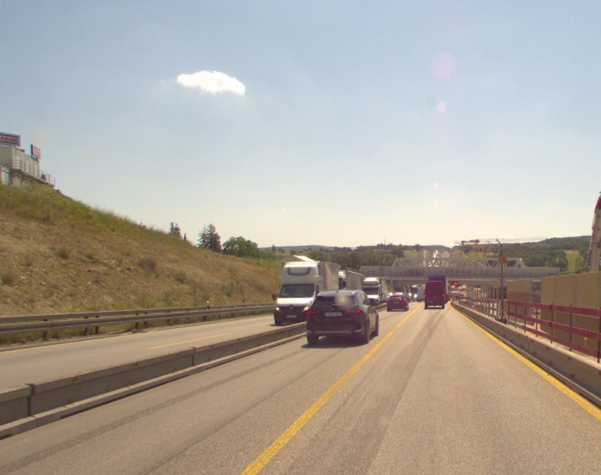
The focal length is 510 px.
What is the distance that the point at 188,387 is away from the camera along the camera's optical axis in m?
8.81

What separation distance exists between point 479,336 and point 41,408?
43.5 feet

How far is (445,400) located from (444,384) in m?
1.34

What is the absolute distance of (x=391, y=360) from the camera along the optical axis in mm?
11135

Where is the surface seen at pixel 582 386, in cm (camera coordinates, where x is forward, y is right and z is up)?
(651, 404, -209)

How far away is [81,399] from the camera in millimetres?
7535

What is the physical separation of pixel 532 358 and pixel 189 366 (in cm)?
695

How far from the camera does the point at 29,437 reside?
622 cm

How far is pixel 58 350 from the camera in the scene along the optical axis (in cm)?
1675

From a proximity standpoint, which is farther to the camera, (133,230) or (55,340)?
(133,230)

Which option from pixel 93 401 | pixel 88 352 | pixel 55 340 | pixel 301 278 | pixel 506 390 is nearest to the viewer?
pixel 506 390

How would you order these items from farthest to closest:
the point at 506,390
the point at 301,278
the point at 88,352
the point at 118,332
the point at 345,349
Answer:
the point at 301,278 → the point at 118,332 → the point at 88,352 → the point at 345,349 → the point at 506,390

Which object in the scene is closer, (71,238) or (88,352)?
(88,352)

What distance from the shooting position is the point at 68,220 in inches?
1627

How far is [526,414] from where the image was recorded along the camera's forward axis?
222 inches

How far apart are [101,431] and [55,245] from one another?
31.3 meters

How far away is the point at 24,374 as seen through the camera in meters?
11.5

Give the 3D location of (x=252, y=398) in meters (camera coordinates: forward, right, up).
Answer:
(7.65, -0.63, -2.31)

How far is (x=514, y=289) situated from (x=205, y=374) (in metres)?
48.1

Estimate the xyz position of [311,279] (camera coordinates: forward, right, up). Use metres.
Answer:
(27.41, 0.82, -2.20)

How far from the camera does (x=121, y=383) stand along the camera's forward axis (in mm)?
8454

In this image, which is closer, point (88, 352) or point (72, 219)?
point (88, 352)

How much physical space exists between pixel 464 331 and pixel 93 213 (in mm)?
35905
